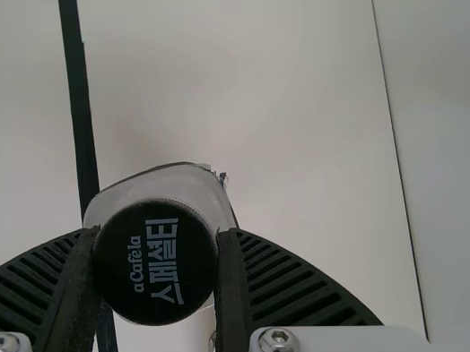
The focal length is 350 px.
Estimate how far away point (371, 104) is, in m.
0.358
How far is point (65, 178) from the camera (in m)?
0.339
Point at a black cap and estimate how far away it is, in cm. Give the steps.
Pixel: (154, 255)
Edge pixels: (155, 199), (155, 324)
Span in pixels = 324 - 199 = 125 px
Physical span ≈ 4.0 cm
Depth = focal length · physical span / span in pixels = 350 · 4.0 / 125 = 11.2 cm
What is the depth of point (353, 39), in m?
0.362
